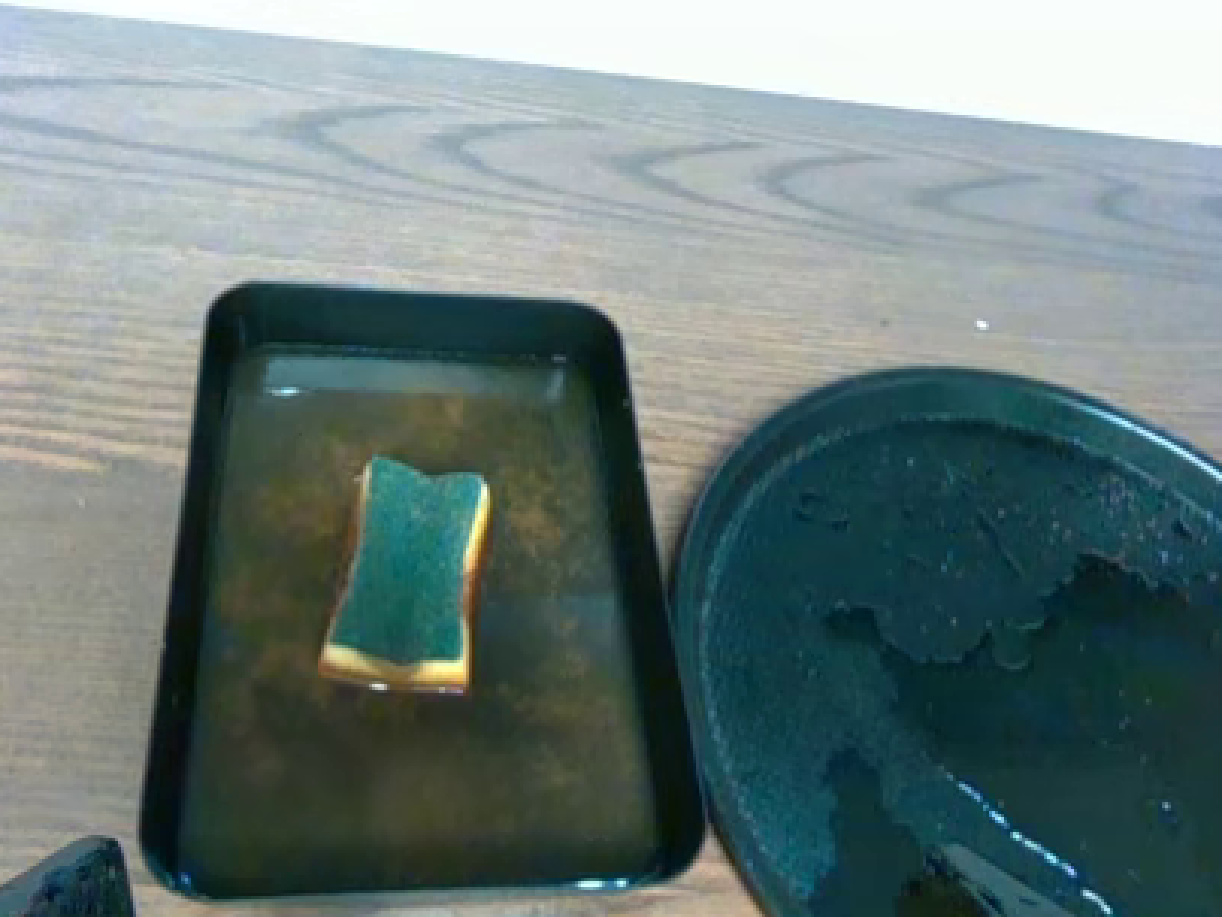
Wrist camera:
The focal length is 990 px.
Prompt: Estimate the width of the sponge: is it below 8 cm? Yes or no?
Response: yes

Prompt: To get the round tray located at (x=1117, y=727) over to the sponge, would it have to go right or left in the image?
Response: left

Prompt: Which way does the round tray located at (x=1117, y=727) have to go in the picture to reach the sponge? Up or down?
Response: up

